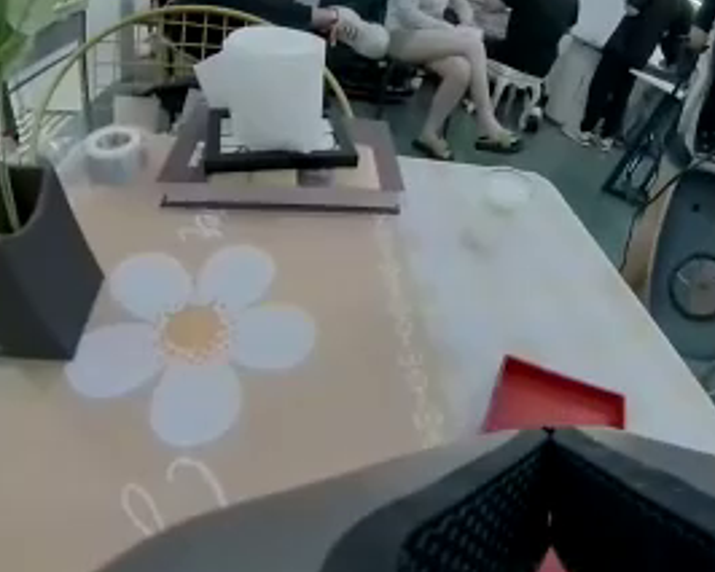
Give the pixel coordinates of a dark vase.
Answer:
(6, 253)

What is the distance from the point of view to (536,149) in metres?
2.33

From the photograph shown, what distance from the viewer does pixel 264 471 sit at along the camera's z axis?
24.6cm

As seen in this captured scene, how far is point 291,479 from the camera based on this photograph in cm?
24.3

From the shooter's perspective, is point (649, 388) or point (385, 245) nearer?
point (649, 388)

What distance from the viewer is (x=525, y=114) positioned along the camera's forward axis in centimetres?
249.5

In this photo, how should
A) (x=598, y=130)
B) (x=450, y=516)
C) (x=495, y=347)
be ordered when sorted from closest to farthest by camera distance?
(x=450, y=516)
(x=495, y=347)
(x=598, y=130)

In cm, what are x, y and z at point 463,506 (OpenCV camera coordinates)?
(1.8, 4.4, 7.6)

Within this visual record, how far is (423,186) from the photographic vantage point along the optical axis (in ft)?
1.56

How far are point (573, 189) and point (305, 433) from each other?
7.237ft

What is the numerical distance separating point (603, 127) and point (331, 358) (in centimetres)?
310.7

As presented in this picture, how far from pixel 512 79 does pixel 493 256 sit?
2.45 m

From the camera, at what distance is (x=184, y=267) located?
357 mm

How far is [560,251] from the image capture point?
1.354ft

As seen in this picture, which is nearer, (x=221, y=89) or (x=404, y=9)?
(x=221, y=89)

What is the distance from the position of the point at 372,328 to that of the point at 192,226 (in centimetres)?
19.4

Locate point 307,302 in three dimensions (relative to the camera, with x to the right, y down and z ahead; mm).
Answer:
(-39, 13, 340)

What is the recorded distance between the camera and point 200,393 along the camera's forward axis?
0.918 feet
